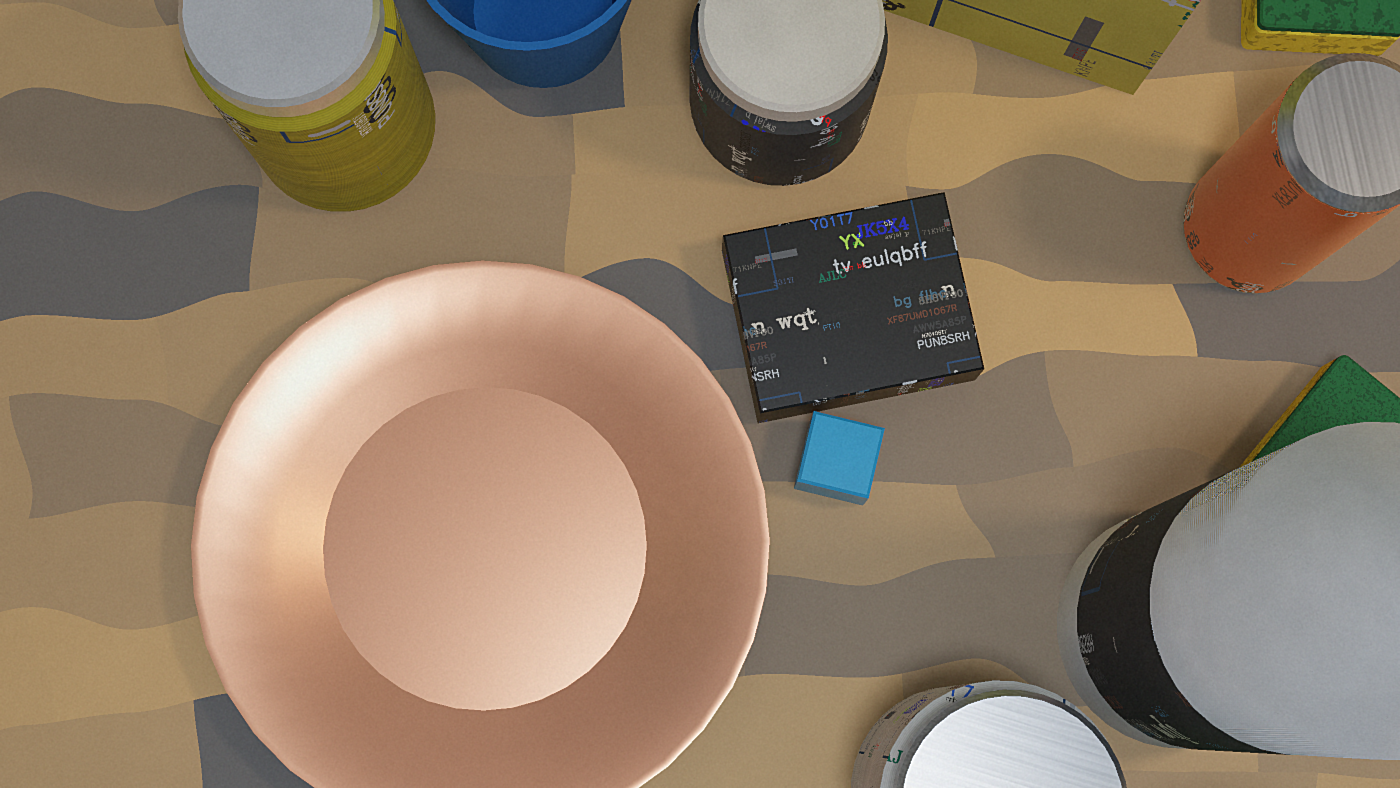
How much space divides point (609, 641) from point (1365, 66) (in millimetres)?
331

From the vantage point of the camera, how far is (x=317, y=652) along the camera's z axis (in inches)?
29.56

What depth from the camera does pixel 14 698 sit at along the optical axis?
0.76m

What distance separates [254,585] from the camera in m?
0.75

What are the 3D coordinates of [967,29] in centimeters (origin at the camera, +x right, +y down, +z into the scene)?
(10.3, -14.0, 78.8)

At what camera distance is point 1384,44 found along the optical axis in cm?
78.3

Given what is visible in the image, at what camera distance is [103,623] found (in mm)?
760

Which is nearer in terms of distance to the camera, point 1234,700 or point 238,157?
point 1234,700

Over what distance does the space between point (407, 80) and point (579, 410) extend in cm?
14.0

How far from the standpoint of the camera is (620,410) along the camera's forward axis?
0.77 metres

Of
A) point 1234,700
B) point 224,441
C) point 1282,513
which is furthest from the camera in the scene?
point 224,441

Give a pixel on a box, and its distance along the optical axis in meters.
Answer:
[851, 307], 0.753 meters

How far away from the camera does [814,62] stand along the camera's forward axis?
698 millimetres

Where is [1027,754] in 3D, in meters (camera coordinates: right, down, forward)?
(0.099, 0.109, 0.620)

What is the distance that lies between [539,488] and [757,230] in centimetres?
12.6

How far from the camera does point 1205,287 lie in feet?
2.57

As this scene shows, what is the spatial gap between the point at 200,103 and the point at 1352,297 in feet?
1.47

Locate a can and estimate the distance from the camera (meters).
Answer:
(1301, 177), 0.655 meters

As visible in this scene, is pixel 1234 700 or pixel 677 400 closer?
pixel 1234 700
